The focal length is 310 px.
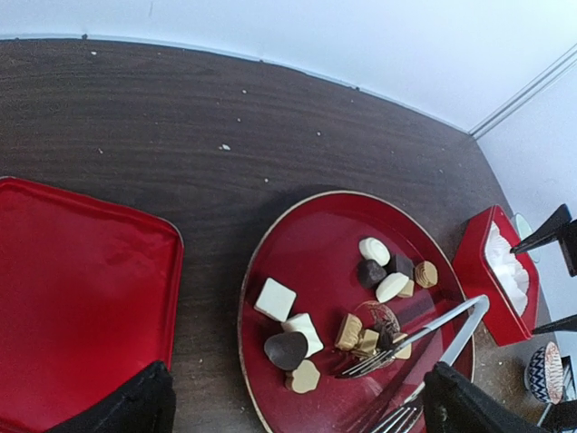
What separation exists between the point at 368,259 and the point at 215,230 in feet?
0.533

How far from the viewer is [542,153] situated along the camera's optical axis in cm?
61.2

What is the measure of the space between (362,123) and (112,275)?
405mm

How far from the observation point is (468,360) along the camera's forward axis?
0.987 ft

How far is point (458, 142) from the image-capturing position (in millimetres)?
655

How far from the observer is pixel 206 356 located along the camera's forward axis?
20.7cm

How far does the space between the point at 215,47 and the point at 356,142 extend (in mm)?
253

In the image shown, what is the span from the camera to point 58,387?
0.144 m

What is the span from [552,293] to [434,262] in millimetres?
550

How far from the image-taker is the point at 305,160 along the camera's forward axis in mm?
354

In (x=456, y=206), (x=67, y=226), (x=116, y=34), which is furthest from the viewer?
(x=456, y=206)

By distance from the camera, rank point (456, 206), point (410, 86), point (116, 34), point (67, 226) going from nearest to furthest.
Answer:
point (67, 226), point (116, 34), point (456, 206), point (410, 86)

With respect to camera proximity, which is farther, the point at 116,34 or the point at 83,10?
the point at 116,34

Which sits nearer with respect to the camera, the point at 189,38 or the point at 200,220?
the point at 200,220

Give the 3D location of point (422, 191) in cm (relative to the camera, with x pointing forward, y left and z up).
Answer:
(45.3, -21.2, 4.1)

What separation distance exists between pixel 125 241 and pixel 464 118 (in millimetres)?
837

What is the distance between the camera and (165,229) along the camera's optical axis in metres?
0.233

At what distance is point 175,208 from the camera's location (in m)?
0.251

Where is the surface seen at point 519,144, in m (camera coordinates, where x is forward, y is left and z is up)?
(0.673, -0.646, 0.207)

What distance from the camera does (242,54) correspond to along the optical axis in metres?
0.422

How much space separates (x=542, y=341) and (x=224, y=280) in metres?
0.690

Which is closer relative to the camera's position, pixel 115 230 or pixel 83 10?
pixel 115 230

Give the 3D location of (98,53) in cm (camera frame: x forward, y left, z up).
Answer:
(28.7, 23.2, 20.0)
